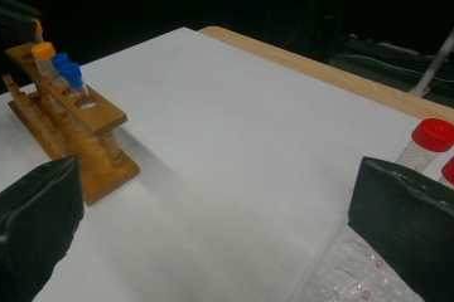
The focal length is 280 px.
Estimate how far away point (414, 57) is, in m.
1.74
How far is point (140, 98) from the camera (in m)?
0.43
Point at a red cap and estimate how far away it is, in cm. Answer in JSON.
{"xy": [434, 134], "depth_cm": 16.6}
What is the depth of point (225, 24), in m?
1.53
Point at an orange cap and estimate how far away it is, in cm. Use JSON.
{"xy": [43, 52], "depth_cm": 27.7}
